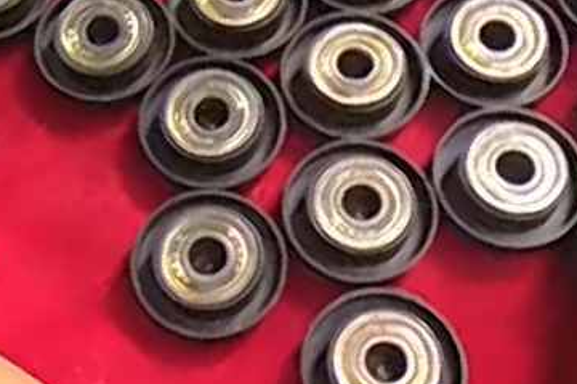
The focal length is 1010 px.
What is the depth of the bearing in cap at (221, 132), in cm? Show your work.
Opposite edges: (136, 126), (287, 126)
Physical span ≈ 3.5 cm
Span in the image = 287 - 136 = 151 px
Distance = focal length · physical span / span in the image = 1010 · 3.5 / 151 = 23.4 cm
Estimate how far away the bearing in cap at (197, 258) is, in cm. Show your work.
Opposite edges: (127, 267), (287, 267)
Physical span ≈ 3.5 cm
Span in the image = 287 - 127 = 160 px
Distance = focal length · physical span / span in the image = 1010 · 3.5 / 160 = 22.1 cm
